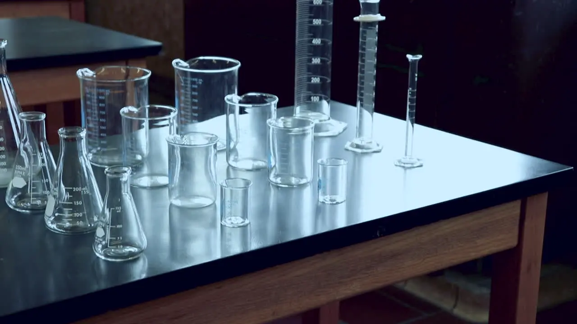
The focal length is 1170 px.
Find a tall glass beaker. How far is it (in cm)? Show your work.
Position in the image: (108, 107)
Endpoints: (96, 165), (119, 67)
Size in the image = sqrt((119 - 96)^2 + (165 - 67)^2) = 101 px
True size ≈ 13.3 cm
Depth = focal length * true size / size in the image = 1170 * 13.3 / 101 = 154.1 cm
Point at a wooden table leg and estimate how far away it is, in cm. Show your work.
Position in the image: (519, 268)
Endpoints: (506, 323), (538, 195)
Size in the image = sqrt((538 - 506)^2 + (323 - 195)^2) = 132 px
True size ≈ 18.4 cm
Depth = focal length * true size / size in the image = 1170 * 18.4 / 132 = 163.1 cm
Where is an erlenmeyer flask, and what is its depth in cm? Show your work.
Position in the image: (72, 186)
Endpoints: (72, 233), (74, 127)
Size in the image = sqrt((74 - 72)^2 + (233 - 127)^2) = 106 px
True size ≈ 12.3 cm
Depth = focal length * true size / size in the image = 1170 * 12.3 / 106 = 135.8 cm
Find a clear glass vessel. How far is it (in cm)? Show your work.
Position in the image: (31, 166)
Endpoints: (28, 213), (36, 111)
Size in the image = sqrt((36 - 28)^2 + (213 - 111)^2) = 102 px
True size ≈ 12.5 cm
Depth = focal length * true size / size in the image = 1170 * 12.5 / 102 = 143.4 cm
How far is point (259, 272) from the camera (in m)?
1.356
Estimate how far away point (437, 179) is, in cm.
156.4
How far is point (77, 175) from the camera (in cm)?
134.9
